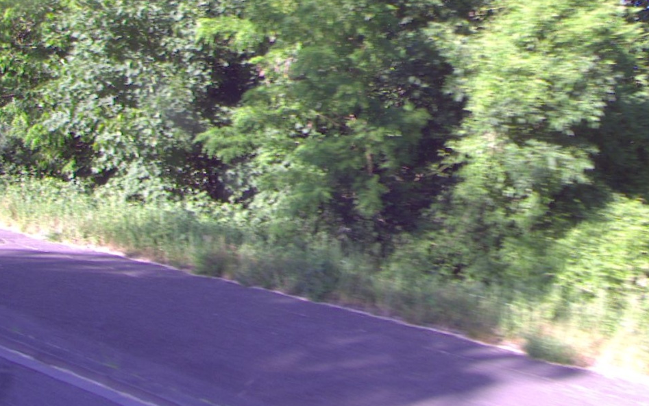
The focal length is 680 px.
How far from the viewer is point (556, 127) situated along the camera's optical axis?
7918 millimetres

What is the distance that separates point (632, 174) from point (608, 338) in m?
4.28

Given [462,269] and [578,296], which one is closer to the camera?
[578,296]

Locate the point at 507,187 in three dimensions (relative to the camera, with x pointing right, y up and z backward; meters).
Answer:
(2.22, 0.18, -8.23)

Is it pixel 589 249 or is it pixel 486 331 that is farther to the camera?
pixel 589 249

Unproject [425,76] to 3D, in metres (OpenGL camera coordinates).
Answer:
(1.40, 1.68, -9.35)

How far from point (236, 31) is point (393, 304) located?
16.0ft

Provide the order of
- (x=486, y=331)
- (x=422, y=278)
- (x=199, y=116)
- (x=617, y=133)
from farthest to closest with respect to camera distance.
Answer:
(x=199, y=116)
(x=617, y=133)
(x=422, y=278)
(x=486, y=331)

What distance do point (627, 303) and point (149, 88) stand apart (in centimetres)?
836

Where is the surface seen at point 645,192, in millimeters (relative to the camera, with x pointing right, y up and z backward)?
(4591, 152, -9724)

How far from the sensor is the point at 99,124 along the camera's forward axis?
1204 centimetres

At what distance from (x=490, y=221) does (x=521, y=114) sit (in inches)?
54.5

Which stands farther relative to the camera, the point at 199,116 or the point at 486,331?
the point at 199,116

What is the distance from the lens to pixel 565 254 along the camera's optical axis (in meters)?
7.56

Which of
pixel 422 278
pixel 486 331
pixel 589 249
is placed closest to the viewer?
pixel 486 331

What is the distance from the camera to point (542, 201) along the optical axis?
8.46 metres

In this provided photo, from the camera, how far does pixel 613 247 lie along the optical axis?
24.8 feet

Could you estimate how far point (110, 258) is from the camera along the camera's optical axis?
30.6ft

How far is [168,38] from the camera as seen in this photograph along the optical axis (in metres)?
11.6

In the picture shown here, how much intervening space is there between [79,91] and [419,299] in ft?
25.3

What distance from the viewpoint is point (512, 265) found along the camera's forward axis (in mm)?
8401

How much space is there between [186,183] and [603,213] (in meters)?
7.54

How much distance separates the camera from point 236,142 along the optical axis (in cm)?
992
